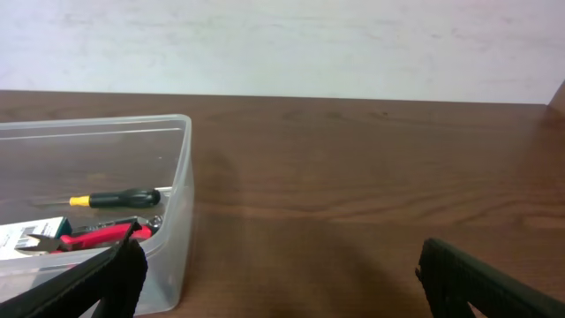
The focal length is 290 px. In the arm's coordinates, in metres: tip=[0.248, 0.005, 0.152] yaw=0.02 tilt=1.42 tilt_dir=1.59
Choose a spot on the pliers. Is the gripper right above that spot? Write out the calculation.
Pliers: pixel (69, 243)
Spot straight below the gripper: below the image
Offset right in the image ≈ -0.186 m
Offset up in the image ≈ 0.106 m
Image right, in the arm's axes = (cos(yaw), sin(yaw)) = (cos(0.02), sin(0.02)) = (1.000, 0.020)
Image up, in the arm's axes = (-sin(yaw), cos(yaw)) = (-0.020, 1.000)
Move = offset right × image right + offset up × image up = -0.186 × (1.000, 0.020) + 0.106 × (-0.020, 1.000) = (-0.188, 0.102) m
Goal = tip + move = (0.248, 0.005) + (-0.188, 0.102) = (0.060, 0.107) m
Distance to move = √((-0.188)² + 0.102²) = 0.214 m
Lined up (within 0.02 m)? 0.214 ≥ 0.02, so no
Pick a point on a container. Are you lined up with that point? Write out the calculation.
Container: pixel (69, 158)
Spot straight below the gripper: below the image
Offset right in the image ≈ -0.241 m
Offset up in the image ≈ 0.208 m
Image right, in the arm's axes = (cos(yaw), sin(yaw)) = (cos(0.02), sin(0.02)) = (1.000, 0.020)
Image up, in the arm's axes = (-sin(yaw), cos(yaw)) = (-0.020, 1.000)
Move = offset right × image right + offset up × image up = -0.241 × (1.000, 0.020) + 0.208 × (-0.020, 1.000) = (-0.245, 0.203) m
Goal = tip + move = (0.248, 0.005) + (-0.245, 0.203) = (0.003, 0.208) m
Distance to move = √((-0.245)² + 0.203²) = 0.318 m
Lined up (within 0.02 m)? 0.318 ≥ 0.02, so no
